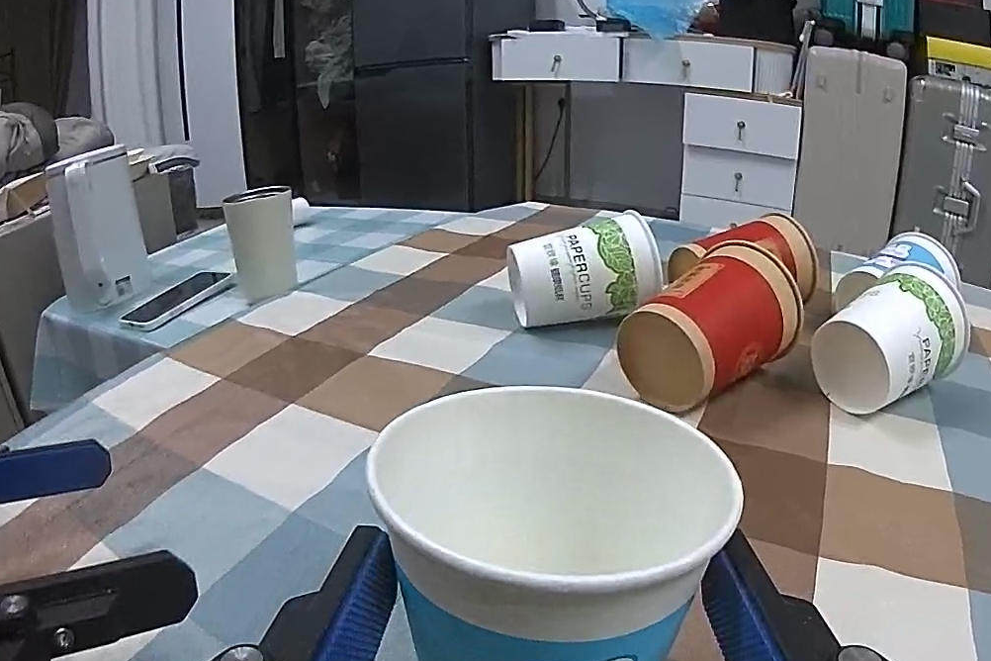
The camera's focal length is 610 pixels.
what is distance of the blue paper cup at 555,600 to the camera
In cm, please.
9.0 centimetres
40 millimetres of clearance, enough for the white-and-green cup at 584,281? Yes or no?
No
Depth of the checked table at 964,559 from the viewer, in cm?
21.0 centimetres
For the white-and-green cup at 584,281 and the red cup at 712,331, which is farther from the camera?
The white-and-green cup
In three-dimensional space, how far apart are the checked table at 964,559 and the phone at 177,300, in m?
0.978 metres
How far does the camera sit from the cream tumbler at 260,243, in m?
0.711 metres
